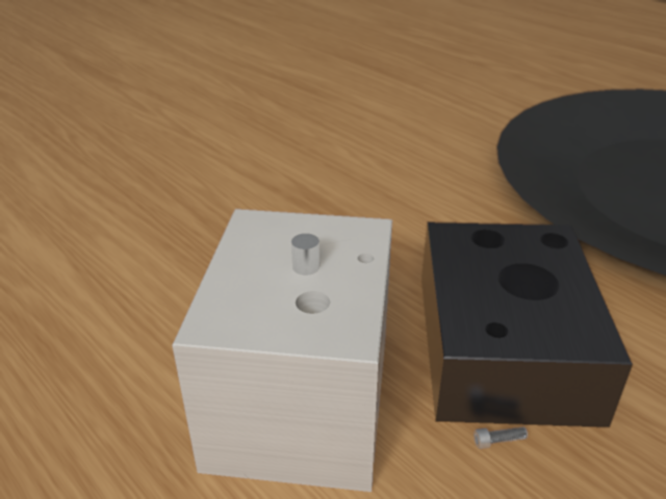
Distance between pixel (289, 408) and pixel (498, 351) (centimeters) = 8.6 cm
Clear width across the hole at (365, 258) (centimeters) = 0.6 cm
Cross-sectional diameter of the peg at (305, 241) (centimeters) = 1.0 cm
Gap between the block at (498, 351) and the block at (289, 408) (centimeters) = 2.0 cm
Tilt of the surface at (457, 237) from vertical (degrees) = 90 degrees
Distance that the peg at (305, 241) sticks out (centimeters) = 1.2 cm
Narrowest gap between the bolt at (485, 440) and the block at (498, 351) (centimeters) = 0.5 cm
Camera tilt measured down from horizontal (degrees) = 36 degrees
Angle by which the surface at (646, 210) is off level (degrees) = 0 degrees
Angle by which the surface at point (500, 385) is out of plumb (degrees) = 0 degrees
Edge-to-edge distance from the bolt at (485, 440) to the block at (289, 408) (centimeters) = 3.9 cm
